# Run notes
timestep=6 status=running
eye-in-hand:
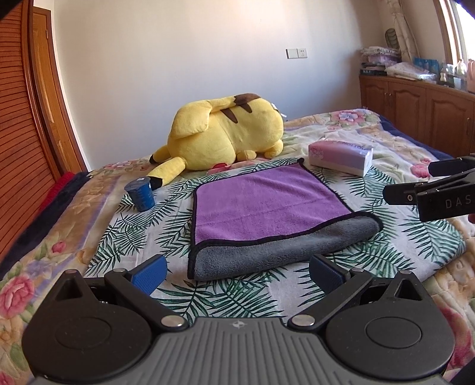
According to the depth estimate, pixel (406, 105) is 42 inches from the camera.
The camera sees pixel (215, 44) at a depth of 50 inches.
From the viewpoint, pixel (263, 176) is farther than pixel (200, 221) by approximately 4 inches.
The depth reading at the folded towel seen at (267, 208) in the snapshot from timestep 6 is 16 inches.
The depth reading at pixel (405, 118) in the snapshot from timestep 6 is 44 inches.
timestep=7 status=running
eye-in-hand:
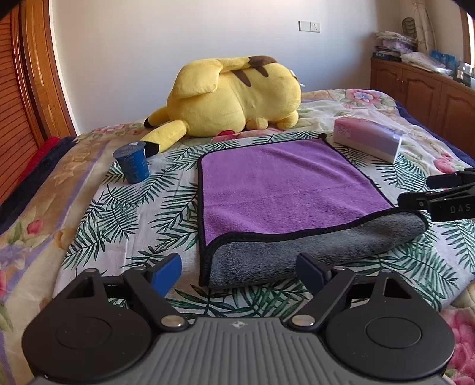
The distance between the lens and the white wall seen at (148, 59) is 46 inches.
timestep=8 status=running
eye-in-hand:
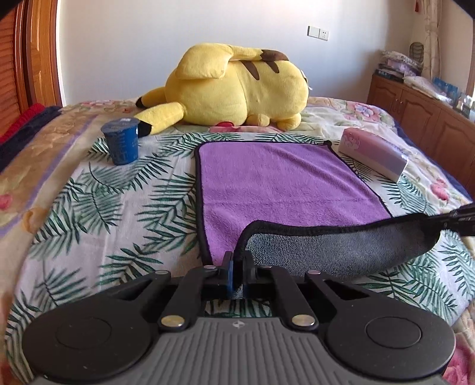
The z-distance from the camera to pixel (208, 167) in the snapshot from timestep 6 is 26 inches.
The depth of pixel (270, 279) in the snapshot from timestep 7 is 8 inches.
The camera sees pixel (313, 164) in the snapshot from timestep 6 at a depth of 21 inches.
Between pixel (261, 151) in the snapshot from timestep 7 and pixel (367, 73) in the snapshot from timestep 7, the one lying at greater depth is pixel (367, 73) in the snapshot from timestep 7.
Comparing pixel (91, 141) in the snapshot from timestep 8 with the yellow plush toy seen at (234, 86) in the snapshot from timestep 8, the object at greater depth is the yellow plush toy seen at (234, 86) in the snapshot from timestep 8.
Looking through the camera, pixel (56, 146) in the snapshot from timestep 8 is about 14 inches away.
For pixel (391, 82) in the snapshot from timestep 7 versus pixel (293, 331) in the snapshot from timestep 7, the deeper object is pixel (391, 82) in the snapshot from timestep 7.
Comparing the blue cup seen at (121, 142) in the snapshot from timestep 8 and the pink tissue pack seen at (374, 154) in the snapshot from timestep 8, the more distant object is the pink tissue pack.
